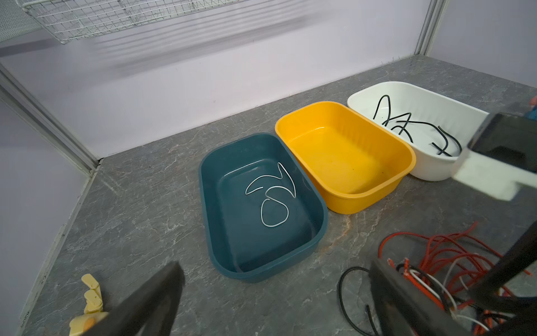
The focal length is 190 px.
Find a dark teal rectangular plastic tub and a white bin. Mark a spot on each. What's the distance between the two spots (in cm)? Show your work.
Dark teal rectangular plastic tub: pixel (252, 251), depth ≈ 29.3 cm
White bin: pixel (431, 107), depth ≈ 40.5 cm
Difference in the image plane ≈ 44.3 cm
Depth difference = 40.5 − 29.3 = 11.2 cm
Total distance = √(difference in the image plane² + depth difference²) = √(44.3² + 11.2²) = 45.7 cm
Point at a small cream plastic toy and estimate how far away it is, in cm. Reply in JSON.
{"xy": [81, 323], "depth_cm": 23.2}
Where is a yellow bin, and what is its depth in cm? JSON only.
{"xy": [355, 159], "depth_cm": 38.9}
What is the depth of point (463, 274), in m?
0.23
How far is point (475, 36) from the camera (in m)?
0.57
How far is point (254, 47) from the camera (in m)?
0.55
